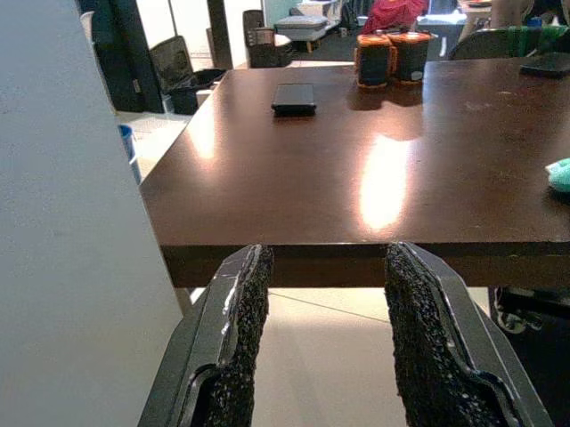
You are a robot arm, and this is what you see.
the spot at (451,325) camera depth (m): 0.072
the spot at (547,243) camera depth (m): 0.315
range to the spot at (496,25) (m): 1.302
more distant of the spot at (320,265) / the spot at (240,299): spot at (320,265)
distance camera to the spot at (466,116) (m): 0.583
